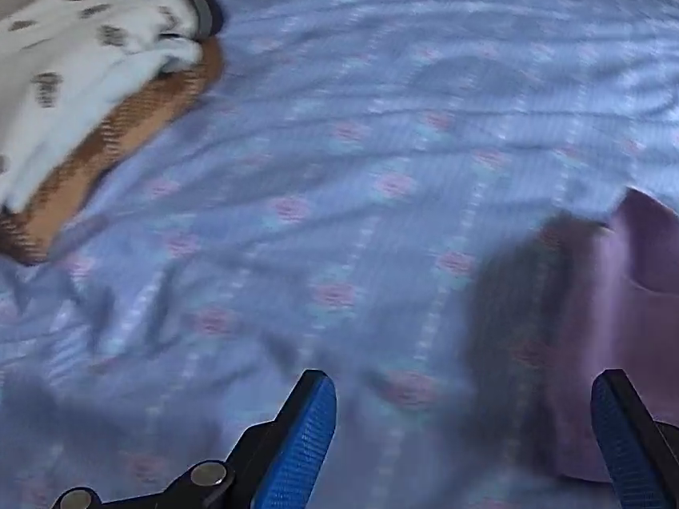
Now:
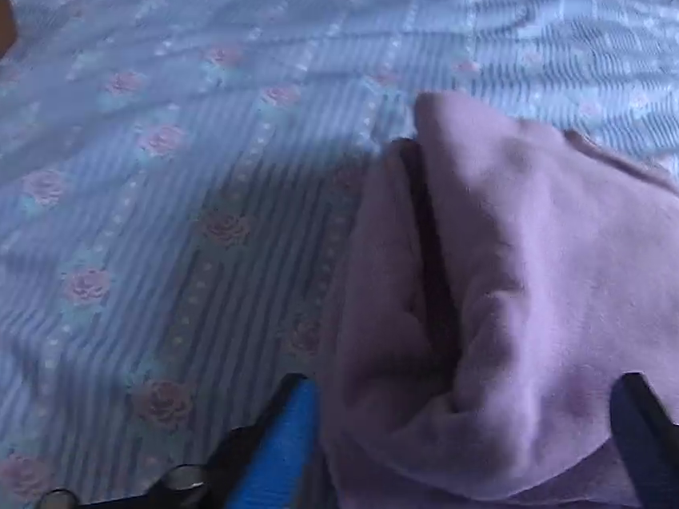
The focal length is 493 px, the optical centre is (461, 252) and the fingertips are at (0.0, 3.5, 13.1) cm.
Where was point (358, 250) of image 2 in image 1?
[577, 292]
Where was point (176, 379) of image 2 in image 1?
[423, 373]
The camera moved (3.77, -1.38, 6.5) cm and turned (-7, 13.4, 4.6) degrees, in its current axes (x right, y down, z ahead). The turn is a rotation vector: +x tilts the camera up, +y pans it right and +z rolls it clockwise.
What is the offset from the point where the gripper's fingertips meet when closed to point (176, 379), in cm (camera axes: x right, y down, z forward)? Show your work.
Match in image 1: (423, 373)
Lens distortion: too large to triangulate
Depth ≈ 15.6 cm
Right of the camera ≈ -10.6 cm
Down from the camera ≈ 4.7 cm
Offset = (right, down, depth) - fingertips = (-10.6, 4.7, 15.6) - (0.0, 3.5, 13.1) = (-10.6, 1.2, 2.5) cm
Is that point where the fingertips would close? no
